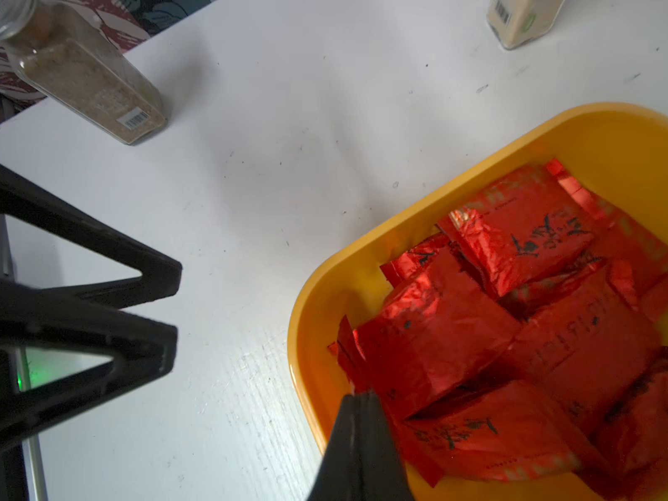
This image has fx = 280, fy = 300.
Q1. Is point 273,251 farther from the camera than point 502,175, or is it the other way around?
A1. point 273,251

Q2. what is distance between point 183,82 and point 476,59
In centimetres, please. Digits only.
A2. 27.9

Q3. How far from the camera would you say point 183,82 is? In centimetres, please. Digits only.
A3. 29.1

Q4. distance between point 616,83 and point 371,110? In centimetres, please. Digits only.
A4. 19.6

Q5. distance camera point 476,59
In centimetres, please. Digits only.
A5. 23.2

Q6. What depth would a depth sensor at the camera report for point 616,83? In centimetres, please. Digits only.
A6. 20.4

